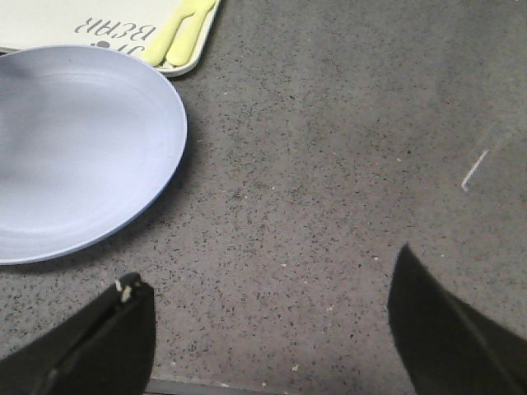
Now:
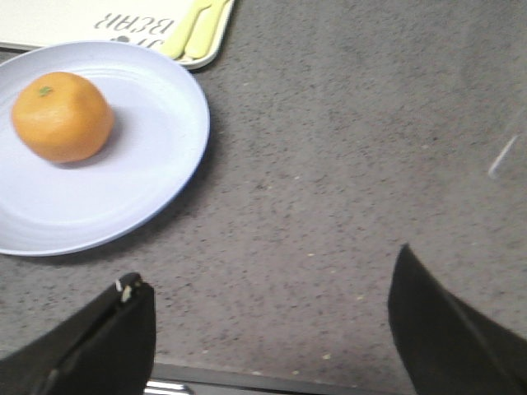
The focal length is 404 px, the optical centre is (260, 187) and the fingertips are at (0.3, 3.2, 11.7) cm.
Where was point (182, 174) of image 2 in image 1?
[157, 182]
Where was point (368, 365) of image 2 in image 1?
[336, 376]
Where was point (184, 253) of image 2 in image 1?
[156, 262]
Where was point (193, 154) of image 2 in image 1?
[169, 162]
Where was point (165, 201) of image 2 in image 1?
[139, 209]
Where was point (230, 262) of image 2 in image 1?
[203, 273]
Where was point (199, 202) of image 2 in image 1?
[174, 210]
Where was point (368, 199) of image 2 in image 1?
[342, 210]
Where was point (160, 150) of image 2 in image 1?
[136, 157]
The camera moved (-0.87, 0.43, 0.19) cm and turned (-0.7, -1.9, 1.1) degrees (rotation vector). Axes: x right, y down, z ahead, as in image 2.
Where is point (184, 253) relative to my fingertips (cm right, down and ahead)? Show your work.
Match in image 1: (156, 262)
Lens distortion: small, but the point shifts too little to triangulate reliably
Depth ≈ 30.6 cm
Right of the camera = (x - centre x) * depth / focal length = (184 - 260) * 30.6 / 404 = -5.8 cm
Down from the camera = (y - centre y) * depth / focal length = (253 - 187) * 30.6 / 404 = 5.0 cm
Offset = (right, down, depth) - fingertips = (-5.8, 5.0, 30.6) - (0.3, 3.2, 11.7) = (-6.1, 1.8, 18.9) cm
Between the fingers? no
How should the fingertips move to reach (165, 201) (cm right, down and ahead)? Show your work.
Match in image 1: (139, 209)
Lens distortion: small
Corrected for the turn = (139, 209) rotated by (0.7, 1.9, -1.1) degrees = (154, 206)
Parallax in x = 154 - 165 = -11 px
Pixels from centre = 154 - 260 = -106 px
Depth = (focal length * move right - pixels from centre * move ahead) / parallax = (404 * (-0.87) - (-106) * 0.19) / (-11) = (-351.48 - (-20.14)) / (-11) = -331.34 / (-11) = 30.1 cm
Right of the camera = (x - centre x) * depth / focal length = (165 - 260) * 30.1 / 404 = -7.1 cm
Down from the camera = (y - centre y) * depth / focal length = (201 - 187) * 30.1 / 404 = 1.0 cm
Offset = (right, down, depth) - fingertips = (-7.1, 1.0, 30.1) - (0.3, 3.2, 11.7) = (-7.4, -2.2, 18.4) cm
Between the fingers? no
